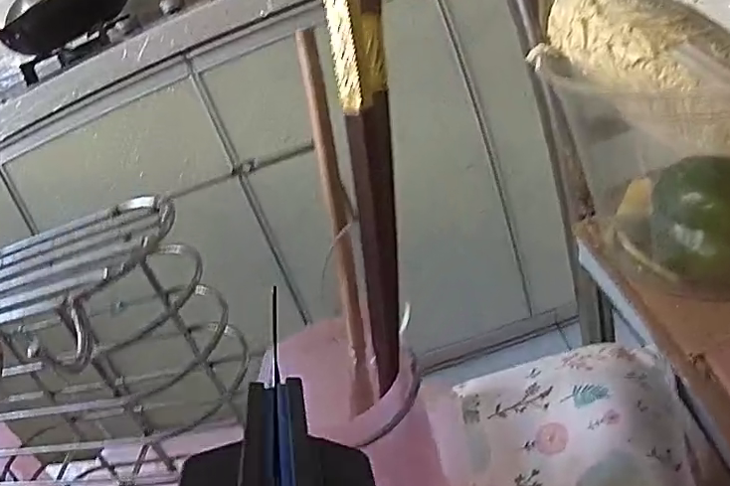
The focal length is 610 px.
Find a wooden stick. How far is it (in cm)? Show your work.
Pixel: (309, 62)
Endpoints: (307, 29), (365, 407)
Apparent span = √((365 − 307)² + (407 − 29)²) = 382 px
Actual span ≈ 13.3 cm
Distance = focal length × actual span / apparent span = 610 × 13.3 / 382 = 21.2 cm
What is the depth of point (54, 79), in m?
0.923
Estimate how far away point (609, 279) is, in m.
0.415
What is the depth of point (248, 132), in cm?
96.0
